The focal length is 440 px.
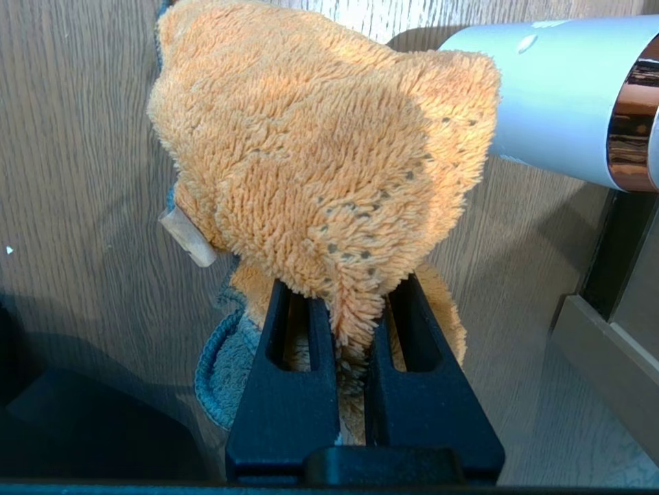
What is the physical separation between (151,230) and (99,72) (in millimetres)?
149

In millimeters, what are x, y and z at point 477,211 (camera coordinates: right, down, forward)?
(147, -37, 448)

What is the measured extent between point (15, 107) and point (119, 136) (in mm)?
92

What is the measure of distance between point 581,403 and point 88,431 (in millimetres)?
586

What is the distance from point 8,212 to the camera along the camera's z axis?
0.400 metres

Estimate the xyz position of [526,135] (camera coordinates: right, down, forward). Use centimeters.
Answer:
(10.2, -5.8, 23.3)

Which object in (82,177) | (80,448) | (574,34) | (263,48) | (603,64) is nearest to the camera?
(263,48)

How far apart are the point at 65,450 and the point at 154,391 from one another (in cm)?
17.5

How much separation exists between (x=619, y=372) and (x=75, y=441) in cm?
49.1

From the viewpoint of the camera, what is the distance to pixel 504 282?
485 millimetres

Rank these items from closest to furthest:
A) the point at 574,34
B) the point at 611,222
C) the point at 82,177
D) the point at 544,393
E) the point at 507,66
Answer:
1. the point at 574,34
2. the point at 507,66
3. the point at 82,177
4. the point at 611,222
5. the point at 544,393

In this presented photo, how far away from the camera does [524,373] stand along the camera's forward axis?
0.546 m

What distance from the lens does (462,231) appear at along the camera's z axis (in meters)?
0.455

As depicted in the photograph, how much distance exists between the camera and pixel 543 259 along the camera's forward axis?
480 millimetres

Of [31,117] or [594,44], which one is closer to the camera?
[594,44]

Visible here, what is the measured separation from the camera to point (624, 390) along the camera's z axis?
40.3 centimetres

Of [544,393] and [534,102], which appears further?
[544,393]

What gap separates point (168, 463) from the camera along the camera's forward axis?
1.436 feet

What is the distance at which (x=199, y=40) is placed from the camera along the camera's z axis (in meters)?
0.146

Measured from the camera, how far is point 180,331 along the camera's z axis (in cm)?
47.2

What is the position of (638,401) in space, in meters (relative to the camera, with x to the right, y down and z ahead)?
(0.266, 0.134, 0.388)

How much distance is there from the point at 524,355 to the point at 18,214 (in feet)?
1.889

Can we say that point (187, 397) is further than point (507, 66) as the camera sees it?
Yes
